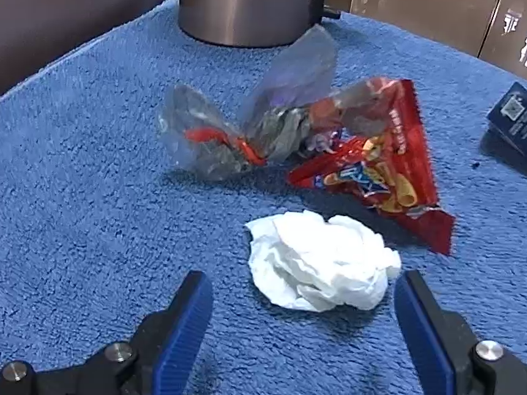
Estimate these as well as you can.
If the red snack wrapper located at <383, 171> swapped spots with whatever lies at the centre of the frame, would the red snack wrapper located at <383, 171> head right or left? left
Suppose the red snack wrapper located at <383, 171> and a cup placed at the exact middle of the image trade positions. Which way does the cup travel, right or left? right
